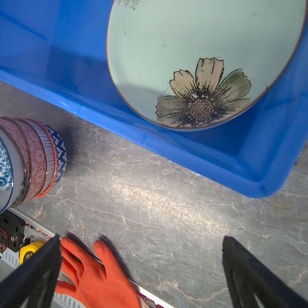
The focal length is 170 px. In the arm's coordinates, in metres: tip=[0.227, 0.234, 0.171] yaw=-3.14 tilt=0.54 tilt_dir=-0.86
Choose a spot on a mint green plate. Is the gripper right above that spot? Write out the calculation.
Mint green plate: at (185, 53)
Going straight down, the gripper lands at: (180, 179)
Error right in the image ≈ 0.008 m
Error up in the image ≈ 0.145 m
Image right, in the arm's axes = (cos(yaw), sin(yaw)) = (cos(-3.14), sin(-3.14)) = (-1.000, -0.002)
Image up, in the arm's axes = (-sin(yaw), cos(yaw)) = (0.002, -1.000)
Move = error right × image right + error up × image up = 0.008 × (-1.000, -0.002) + 0.145 × (0.002, -1.000) = (-0.008, -0.145) m
Goal = tip + move = (0.227, 0.234) + (-0.008, -0.145) = (0.219, 0.089) m
Length of the move = √((-0.008)² + (-0.145)²) = 0.145 m
Lined up (within 0.02 m)? 0.145 ≥ 0.02, so no
